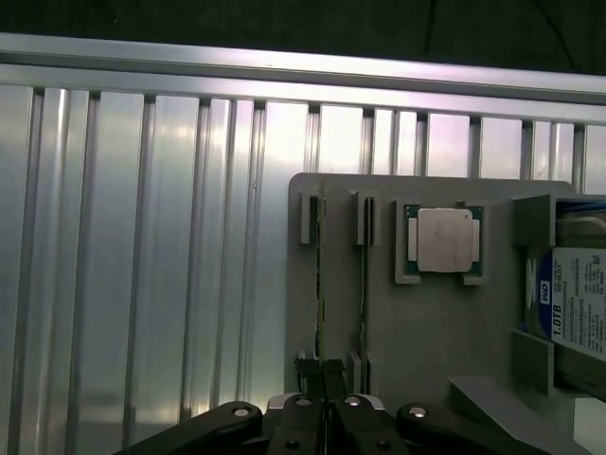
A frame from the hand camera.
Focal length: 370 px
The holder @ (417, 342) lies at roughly twenty-six centimetres from the camera.
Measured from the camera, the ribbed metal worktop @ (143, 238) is twenty-seven centimetres away.
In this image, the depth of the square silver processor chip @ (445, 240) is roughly twenty-five centimetres.
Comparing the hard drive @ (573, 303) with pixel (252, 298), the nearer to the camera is the hard drive @ (573, 303).
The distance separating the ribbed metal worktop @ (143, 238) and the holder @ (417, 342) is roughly twenty-one centimetres.
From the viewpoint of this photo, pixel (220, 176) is twenty-seven centimetres away.
